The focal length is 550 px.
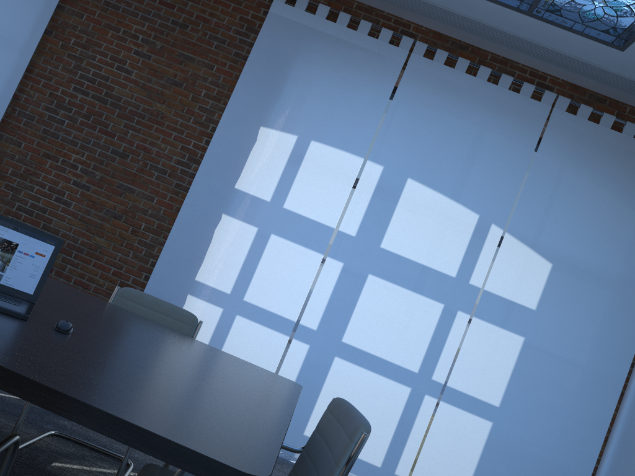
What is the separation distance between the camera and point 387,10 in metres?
5.03

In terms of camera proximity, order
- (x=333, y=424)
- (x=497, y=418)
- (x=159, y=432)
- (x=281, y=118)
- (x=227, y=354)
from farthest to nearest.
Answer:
(x=281, y=118) → (x=497, y=418) → (x=227, y=354) → (x=333, y=424) → (x=159, y=432)

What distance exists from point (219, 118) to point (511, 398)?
11.5 ft

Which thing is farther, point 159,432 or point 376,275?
point 376,275

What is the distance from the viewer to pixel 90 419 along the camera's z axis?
4.17 ft

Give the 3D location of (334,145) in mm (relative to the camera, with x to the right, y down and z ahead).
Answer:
(150, -1007, 4828)

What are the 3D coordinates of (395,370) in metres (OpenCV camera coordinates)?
(0.66, 0.93, 4.61)

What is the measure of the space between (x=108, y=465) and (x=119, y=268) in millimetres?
2176

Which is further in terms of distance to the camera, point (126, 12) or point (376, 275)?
point (126, 12)

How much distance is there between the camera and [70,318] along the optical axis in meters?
2.19

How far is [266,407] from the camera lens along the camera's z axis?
2.06 m

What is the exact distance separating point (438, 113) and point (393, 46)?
733 millimetres

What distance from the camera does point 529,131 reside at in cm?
481

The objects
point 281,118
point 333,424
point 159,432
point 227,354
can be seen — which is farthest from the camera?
point 281,118

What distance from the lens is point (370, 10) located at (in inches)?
199

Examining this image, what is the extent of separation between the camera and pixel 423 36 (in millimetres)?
5028

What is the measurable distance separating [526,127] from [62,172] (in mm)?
4137

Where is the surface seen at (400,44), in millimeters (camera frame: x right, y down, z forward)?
(739, -1920, 4906)

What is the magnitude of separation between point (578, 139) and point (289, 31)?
2726 mm

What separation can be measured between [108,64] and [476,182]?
3487mm

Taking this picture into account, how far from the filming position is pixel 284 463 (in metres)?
4.39

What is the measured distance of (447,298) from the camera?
4669 mm
